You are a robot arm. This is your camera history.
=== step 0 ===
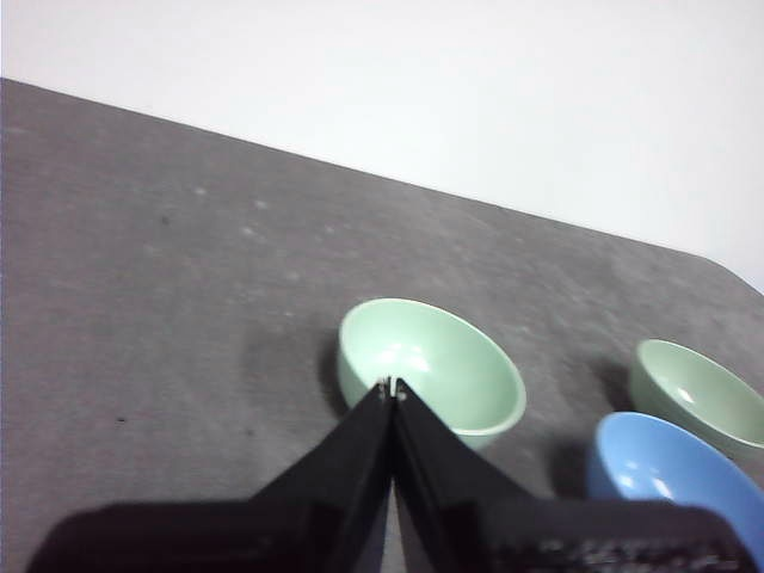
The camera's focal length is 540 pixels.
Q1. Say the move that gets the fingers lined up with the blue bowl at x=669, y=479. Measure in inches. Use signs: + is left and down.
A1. -8.5, 8.5

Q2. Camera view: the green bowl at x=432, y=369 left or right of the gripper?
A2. right

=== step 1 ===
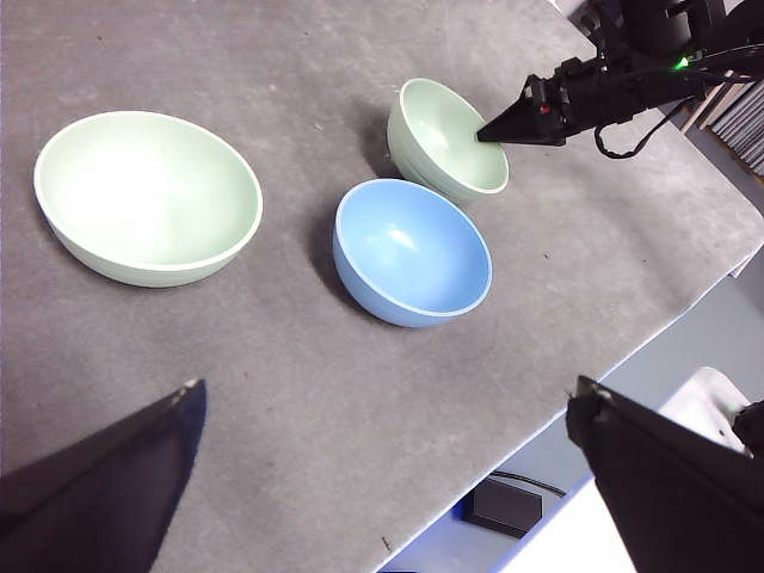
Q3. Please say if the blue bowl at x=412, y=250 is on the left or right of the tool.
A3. right

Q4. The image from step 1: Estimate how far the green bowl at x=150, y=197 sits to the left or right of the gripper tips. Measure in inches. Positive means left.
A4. 7.1

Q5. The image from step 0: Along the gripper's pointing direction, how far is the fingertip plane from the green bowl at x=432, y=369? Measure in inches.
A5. 10.6

